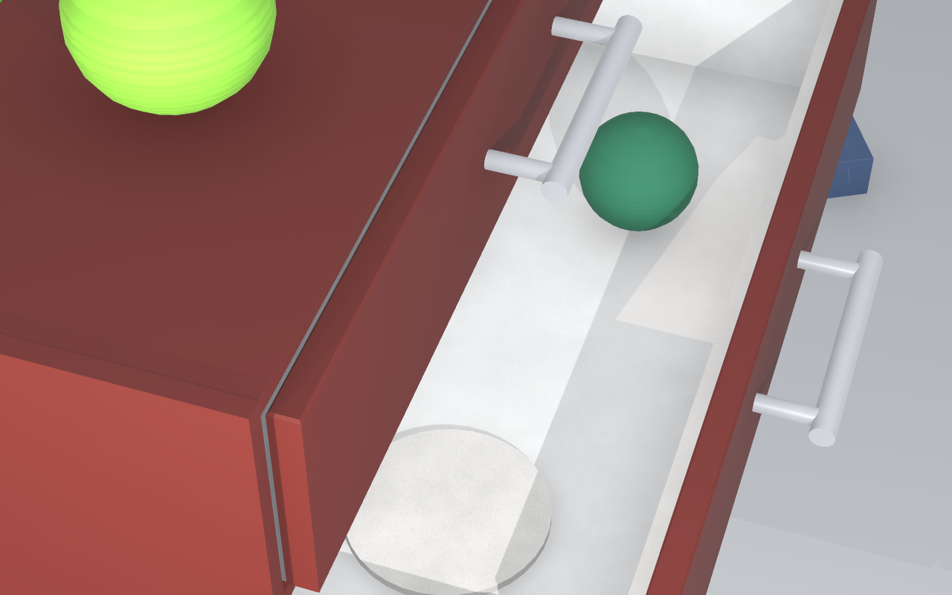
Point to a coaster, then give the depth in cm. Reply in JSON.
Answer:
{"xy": [451, 515], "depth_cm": 78.8}

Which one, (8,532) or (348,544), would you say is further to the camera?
(348,544)

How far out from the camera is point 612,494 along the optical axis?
801mm

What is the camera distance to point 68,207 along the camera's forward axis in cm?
63.5

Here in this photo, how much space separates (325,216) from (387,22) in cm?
10.6

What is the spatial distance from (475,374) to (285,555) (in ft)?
0.749

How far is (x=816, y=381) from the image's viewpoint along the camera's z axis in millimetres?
994

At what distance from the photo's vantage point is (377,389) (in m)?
0.657

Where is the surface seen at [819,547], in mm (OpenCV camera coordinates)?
(167, 121, 919)

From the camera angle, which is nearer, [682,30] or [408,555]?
[408,555]

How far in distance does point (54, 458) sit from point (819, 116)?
0.386 m

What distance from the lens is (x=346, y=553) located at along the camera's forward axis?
2.558 feet

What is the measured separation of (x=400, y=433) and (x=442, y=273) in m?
0.138

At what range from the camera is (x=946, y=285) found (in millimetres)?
1044

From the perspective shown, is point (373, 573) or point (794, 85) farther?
point (794, 85)

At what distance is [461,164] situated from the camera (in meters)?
0.697

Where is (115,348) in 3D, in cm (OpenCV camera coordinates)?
(-11.2, 1.6, 59.0)

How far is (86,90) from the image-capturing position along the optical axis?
0.678 m
